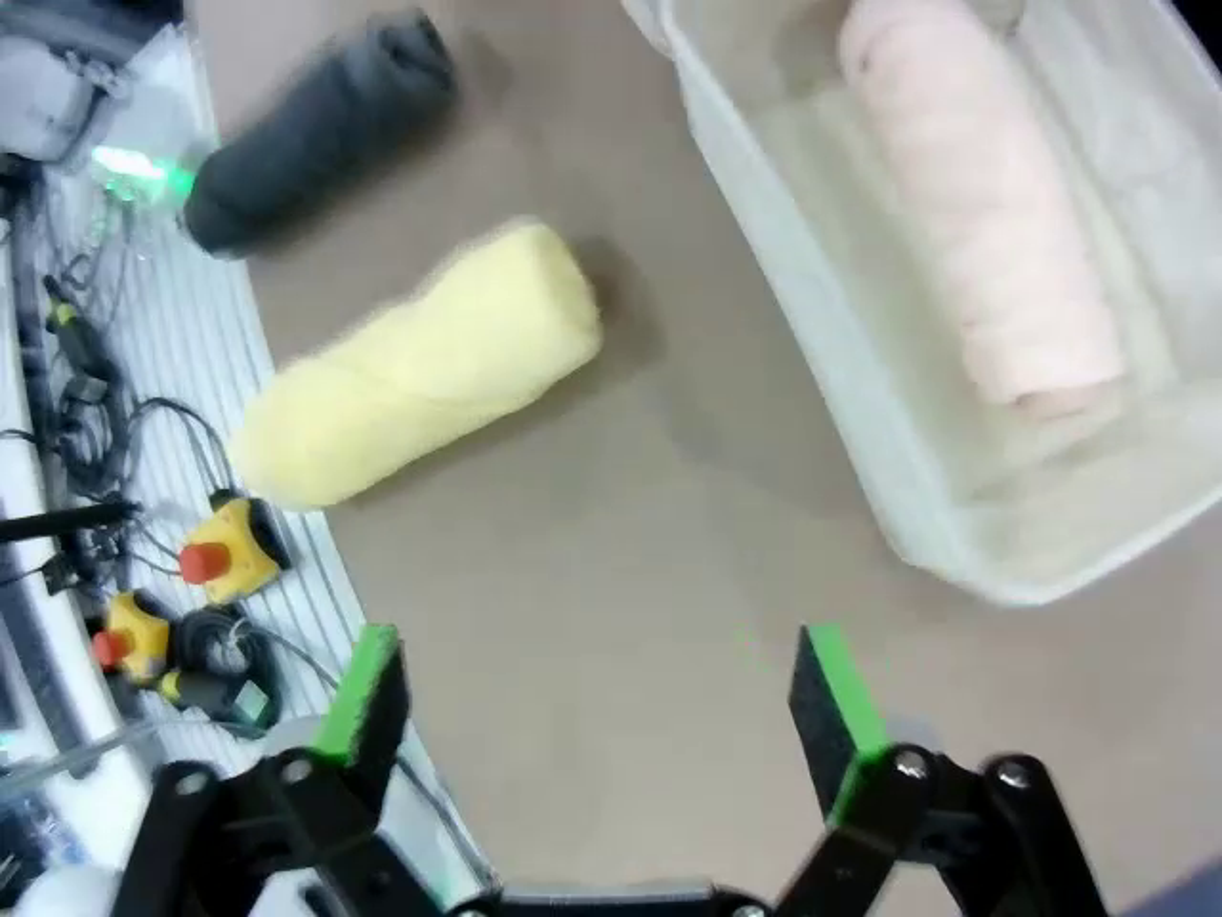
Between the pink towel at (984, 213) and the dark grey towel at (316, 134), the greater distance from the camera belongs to the dark grey towel.
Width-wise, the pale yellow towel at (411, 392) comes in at 3.1 inches.
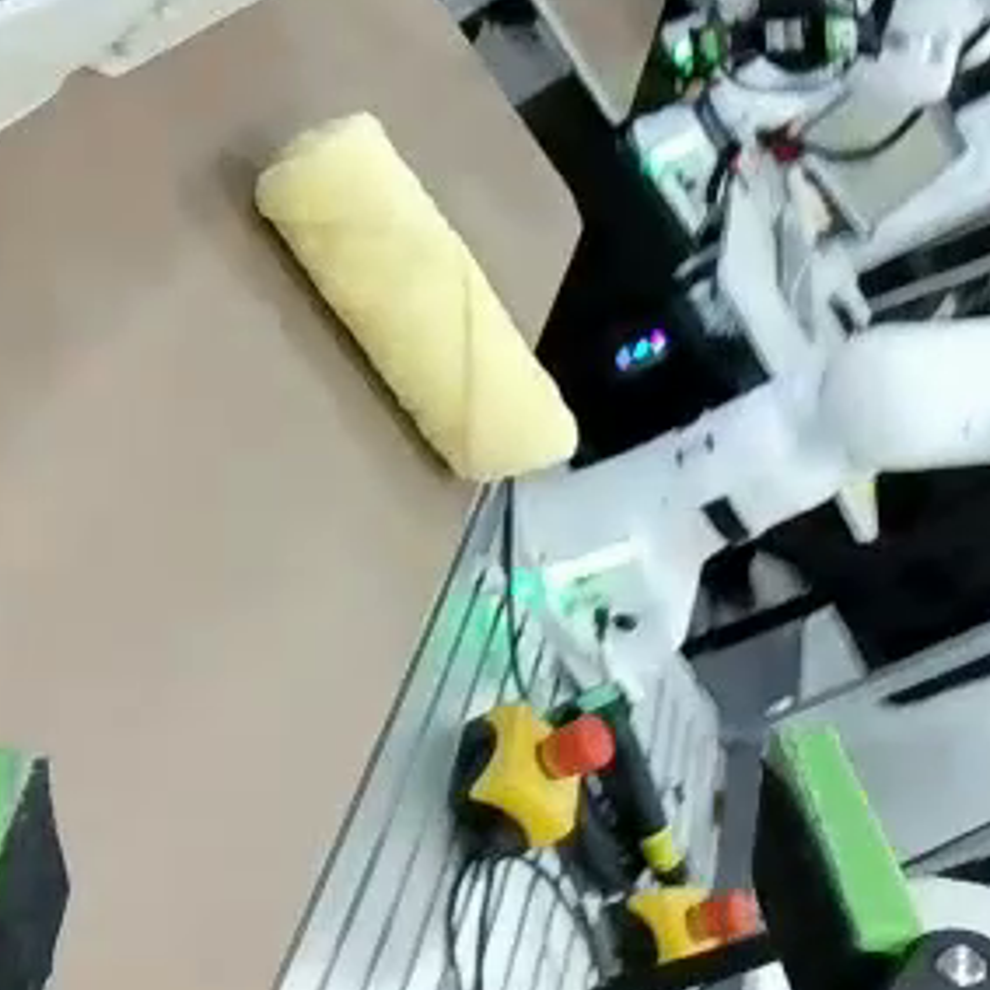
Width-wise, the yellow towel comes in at 3.2 inches.
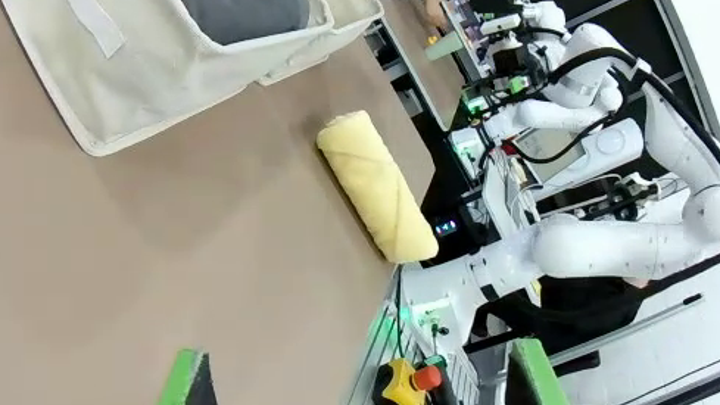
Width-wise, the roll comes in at 3.2 inches.
